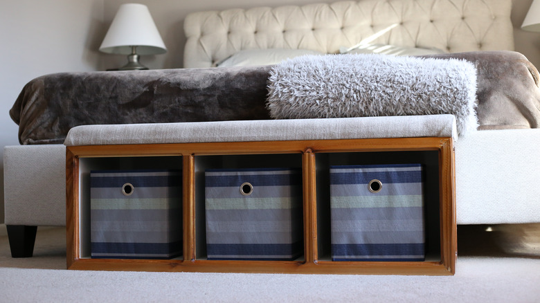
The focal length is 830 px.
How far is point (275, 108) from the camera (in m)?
2.43
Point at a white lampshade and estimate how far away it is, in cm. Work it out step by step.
Location: (133, 32)
Opposite edges: (107, 31), (160, 36)
Size in the image = √((160 - 107)² + (36 - 31)²) = 53 px
Real size ≈ 29.5 cm
Distance from the camera = focal length · real size / size in the image = 830 · 29.5 / 53 = 462.0 cm
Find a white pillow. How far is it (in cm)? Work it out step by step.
Location: (263, 57)
Opposite edges: (216, 63), (321, 52)
Size in the image = √((321 - 216)² + (63 - 52)²) = 106 px
Real size ≈ 53.5 cm
Distance from the camera = focal length · real size / size in the image = 830 · 53.5 / 106 = 418.9 cm
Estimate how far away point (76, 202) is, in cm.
239.1
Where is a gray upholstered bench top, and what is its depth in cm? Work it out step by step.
Location: (264, 131)
Opposite edges: (67, 137), (455, 126)
Size in the image = √((455 - 67)² + (137 - 126)²) = 388 px
Real size ≈ 106.0 cm
Distance from the camera = focal length · real size / size in the image = 830 · 106.0 / 388 = 226.8 cm
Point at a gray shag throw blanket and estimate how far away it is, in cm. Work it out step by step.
Location: (374, 87)
Opposite edges: (270, 85), (475, 89)
Size in the image = √((475 - 270)² + (89 - 85)²) = 205 px
Real size ≈ 58.3 cm
Distance from the camera = focal length · real size / size in the image = 830 · 58.3 / 205 = 236.0 cm
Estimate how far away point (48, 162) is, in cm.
267.9
